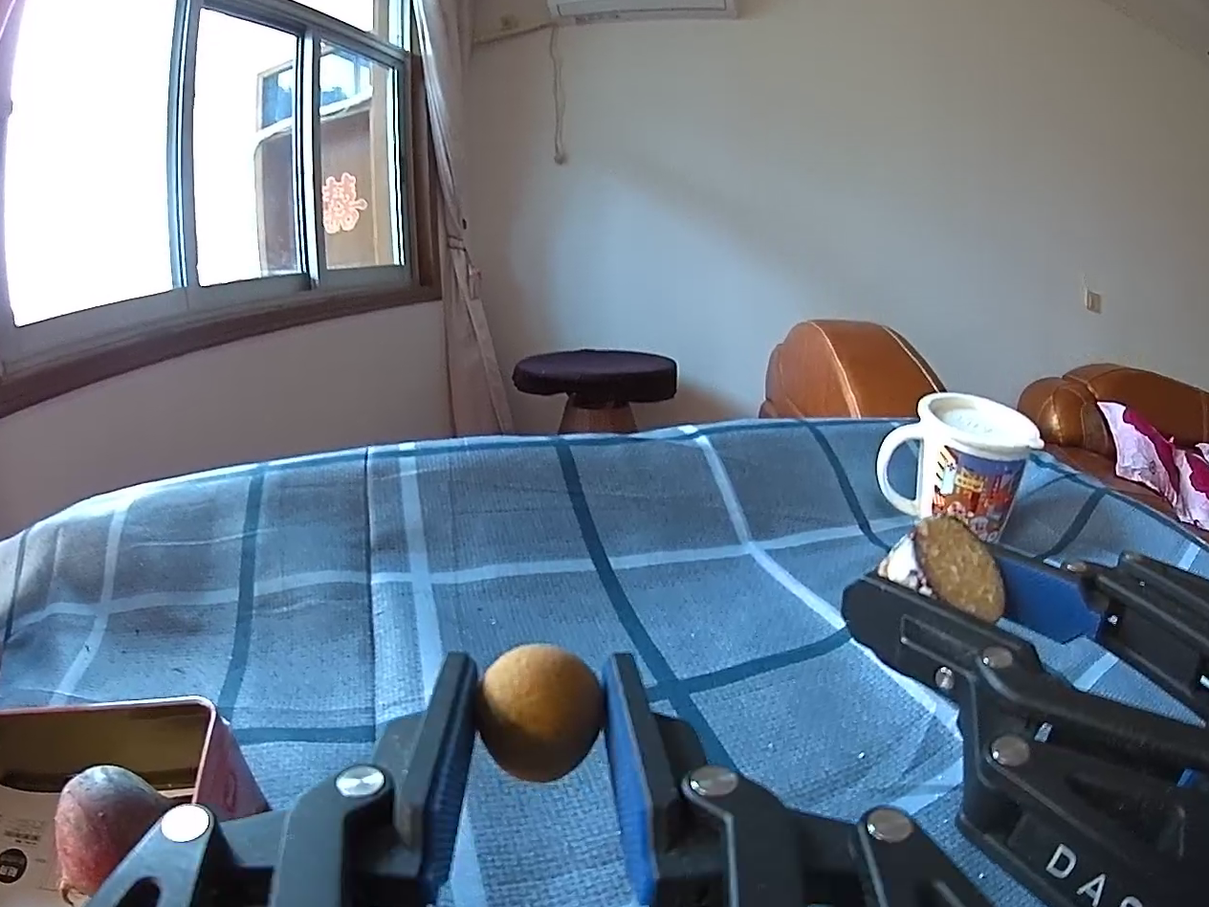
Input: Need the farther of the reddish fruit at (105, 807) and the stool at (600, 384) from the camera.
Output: Farther: the stool
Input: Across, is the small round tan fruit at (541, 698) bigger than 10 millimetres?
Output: yes
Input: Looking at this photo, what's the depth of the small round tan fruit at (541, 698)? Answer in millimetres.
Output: Estimated at 105 millimetres.
